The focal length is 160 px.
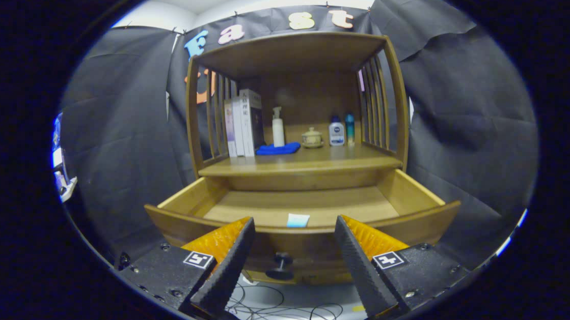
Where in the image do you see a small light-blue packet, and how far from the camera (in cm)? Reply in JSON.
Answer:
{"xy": [298, 220], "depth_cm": 34.0}

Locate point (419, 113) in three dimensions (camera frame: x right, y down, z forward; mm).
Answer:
(747, -297, 647)

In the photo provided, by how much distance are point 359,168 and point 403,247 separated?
27.9 cm

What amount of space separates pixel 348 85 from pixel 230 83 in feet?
1.61

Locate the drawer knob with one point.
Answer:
(281, 265)

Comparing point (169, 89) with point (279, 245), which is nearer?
point (279, 245)

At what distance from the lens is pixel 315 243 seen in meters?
0.15

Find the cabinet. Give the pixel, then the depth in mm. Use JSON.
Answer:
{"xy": [299, 121], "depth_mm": 658}

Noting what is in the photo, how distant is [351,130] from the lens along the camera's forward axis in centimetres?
61.6

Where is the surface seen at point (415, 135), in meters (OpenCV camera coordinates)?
(0.752, -0.160, 0.717)

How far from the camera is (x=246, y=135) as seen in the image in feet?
1.79

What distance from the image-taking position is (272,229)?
6.36 inches

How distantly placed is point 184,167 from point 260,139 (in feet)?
2.66

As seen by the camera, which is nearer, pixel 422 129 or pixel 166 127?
pixel 422 129

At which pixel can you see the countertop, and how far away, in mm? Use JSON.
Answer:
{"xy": [304, 161], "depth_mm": 427}

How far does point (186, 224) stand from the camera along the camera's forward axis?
7.22 inches

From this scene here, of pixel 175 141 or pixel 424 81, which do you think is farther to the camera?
pixel 175 141

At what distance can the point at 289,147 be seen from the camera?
0.56 m

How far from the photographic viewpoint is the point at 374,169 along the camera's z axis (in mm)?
322

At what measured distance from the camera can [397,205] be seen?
0.30 metres

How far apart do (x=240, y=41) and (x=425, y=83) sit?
35.03 inches
